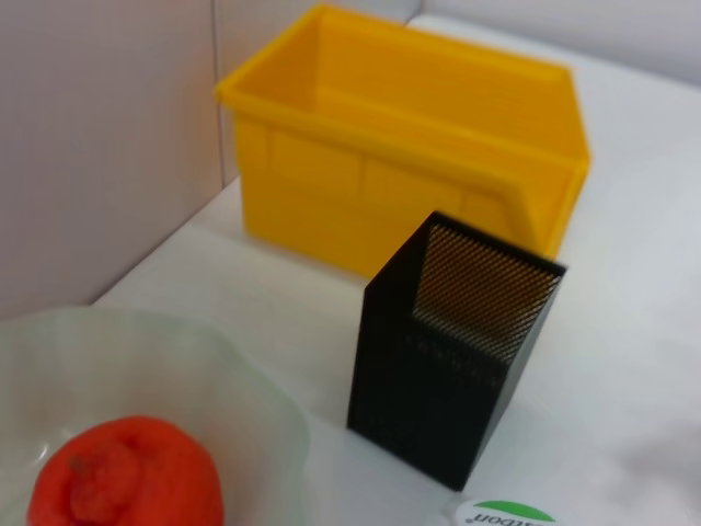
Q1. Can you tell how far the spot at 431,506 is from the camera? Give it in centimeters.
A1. 34 cm

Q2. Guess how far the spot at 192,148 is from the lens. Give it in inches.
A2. 18 in

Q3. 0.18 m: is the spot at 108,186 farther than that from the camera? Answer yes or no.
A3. yes

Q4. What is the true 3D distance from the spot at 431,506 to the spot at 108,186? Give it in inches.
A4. 10 in

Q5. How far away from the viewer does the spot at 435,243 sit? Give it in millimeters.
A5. 351 mm

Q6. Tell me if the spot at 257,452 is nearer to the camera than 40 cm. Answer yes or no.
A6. yes

